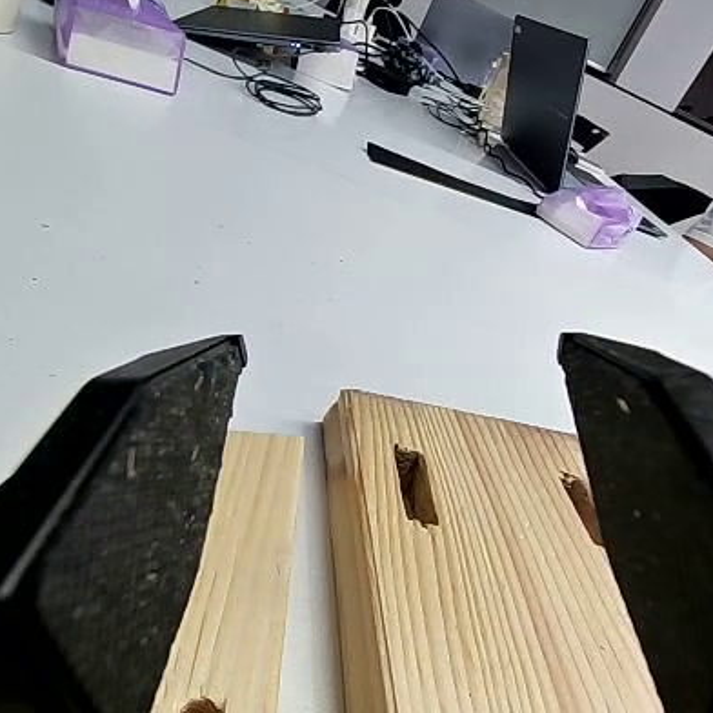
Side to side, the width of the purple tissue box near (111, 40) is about 6.9cm.
